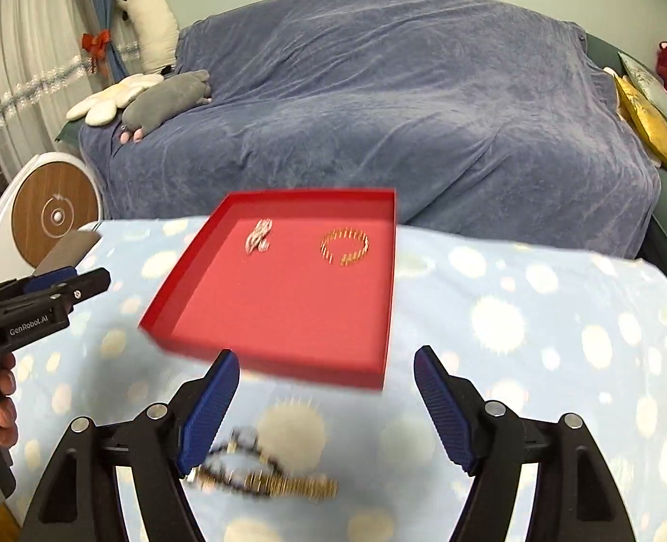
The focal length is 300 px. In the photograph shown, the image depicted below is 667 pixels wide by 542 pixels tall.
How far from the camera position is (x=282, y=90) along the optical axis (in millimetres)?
972

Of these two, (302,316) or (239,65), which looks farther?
(239,65)

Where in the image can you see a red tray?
(276, 354)

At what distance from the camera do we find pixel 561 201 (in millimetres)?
620

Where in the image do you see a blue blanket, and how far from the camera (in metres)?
(372, 105), 0.764 metres

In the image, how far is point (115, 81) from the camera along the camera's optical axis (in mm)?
1040

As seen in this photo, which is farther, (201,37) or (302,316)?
(201,37)

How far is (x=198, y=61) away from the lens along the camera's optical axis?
1.104 metres

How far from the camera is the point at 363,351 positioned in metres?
0.263

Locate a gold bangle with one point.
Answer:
[344, 247]

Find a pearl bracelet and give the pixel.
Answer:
(258,241)

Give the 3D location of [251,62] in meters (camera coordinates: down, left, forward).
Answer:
(-0.929, 0.359, 1.037)

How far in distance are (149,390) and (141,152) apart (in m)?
0.991

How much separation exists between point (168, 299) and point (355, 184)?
593 mm

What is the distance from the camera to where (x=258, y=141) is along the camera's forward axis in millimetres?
769

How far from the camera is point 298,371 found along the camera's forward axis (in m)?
0.224

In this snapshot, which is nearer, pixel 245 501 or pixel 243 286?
pixel 245 501

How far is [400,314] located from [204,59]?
1.547 m

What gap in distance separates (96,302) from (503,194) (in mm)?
904

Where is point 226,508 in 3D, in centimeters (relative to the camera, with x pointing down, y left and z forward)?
(19.0, 8.4, 16.7)

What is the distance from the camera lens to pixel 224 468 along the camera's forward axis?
0.631ft
